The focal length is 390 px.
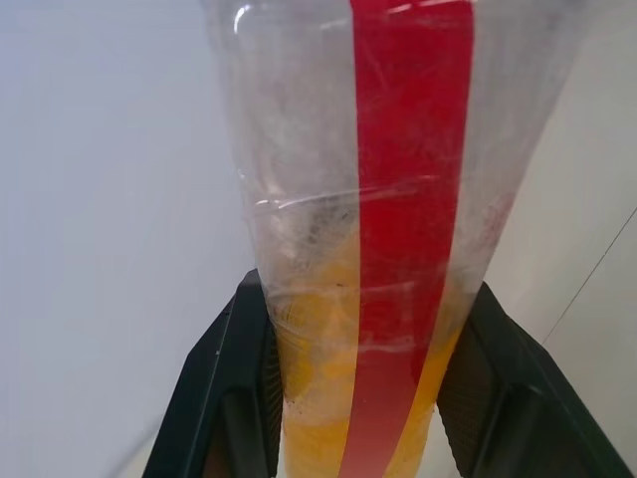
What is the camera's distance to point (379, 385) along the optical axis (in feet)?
0.221

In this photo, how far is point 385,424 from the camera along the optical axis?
73 mm

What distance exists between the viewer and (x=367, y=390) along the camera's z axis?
2.67 inches

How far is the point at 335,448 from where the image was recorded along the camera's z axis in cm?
7.8

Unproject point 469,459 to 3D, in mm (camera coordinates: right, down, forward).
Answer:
(25, 37, 66)

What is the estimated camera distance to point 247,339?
6.3 centimetres

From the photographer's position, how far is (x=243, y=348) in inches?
2.46

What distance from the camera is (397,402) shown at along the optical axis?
0.229 feet

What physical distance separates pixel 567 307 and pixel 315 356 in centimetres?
26.0

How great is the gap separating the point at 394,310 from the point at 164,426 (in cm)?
3.9

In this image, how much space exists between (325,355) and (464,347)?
2.3 cm

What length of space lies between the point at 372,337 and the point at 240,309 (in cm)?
2.3

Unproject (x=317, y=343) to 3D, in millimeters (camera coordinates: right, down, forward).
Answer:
(0, 17, 65)

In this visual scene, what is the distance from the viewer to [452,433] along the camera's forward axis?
0.233 feet

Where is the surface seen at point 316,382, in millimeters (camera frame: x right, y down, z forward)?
(0, 25, 69)

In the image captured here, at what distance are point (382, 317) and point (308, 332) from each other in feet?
0.041

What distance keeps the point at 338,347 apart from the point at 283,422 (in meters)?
0.024

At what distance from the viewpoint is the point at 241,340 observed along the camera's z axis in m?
0.064
